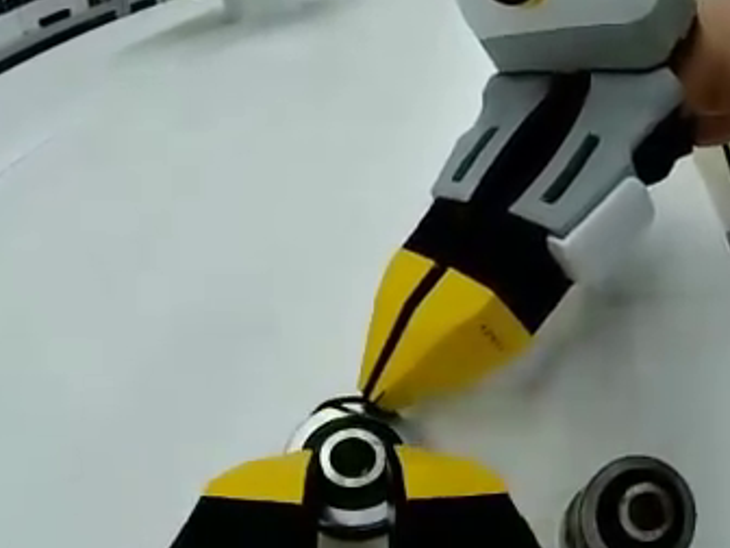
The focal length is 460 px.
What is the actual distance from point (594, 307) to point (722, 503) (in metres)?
0.106

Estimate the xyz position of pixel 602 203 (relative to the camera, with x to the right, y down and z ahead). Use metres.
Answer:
(0.062, -0.018, 0.108)

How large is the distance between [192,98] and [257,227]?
240mm

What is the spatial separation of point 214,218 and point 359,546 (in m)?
0.190

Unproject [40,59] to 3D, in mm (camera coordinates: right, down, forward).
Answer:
(-709, -447, 735)

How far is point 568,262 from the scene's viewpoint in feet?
0.373

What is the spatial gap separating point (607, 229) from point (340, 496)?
4.02 inches

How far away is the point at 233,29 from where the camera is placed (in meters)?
0.638

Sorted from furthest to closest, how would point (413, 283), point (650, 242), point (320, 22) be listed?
point (320, 22) → point (650, 242) → point (413, 283)

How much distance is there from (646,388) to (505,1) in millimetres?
153

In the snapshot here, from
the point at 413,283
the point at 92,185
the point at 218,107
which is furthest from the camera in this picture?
the point at 218,107

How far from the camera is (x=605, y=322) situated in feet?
0.600

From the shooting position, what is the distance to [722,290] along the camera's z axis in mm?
190

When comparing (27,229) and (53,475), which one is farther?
(27,229)

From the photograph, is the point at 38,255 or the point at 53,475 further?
the point at 38,255

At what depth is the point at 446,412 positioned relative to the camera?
0.158m

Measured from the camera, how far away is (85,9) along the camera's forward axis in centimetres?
185.7

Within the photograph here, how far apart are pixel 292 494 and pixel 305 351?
0.093 metres

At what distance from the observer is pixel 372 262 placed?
0.218 m

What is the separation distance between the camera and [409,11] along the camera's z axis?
66.4 cm

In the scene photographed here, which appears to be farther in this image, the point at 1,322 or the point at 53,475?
the point at 1,322

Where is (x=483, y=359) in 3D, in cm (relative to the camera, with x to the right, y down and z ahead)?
(3.4, 2.5, 12.8)

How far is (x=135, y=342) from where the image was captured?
0.605 ft
